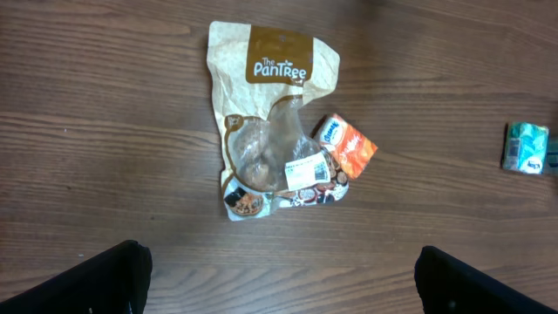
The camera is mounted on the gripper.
Quick one: the white barcode label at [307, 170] relative to the gripper fingertips, in cm, axes x right, y forward, z up? [3.1, 21.3, 2.0]
State the position of the orange packet relative to the fingertips of the gripper as x, y, z values in cm, with the camera axes being x right, y forward, z up. [9.0, 25.5, 4.5]
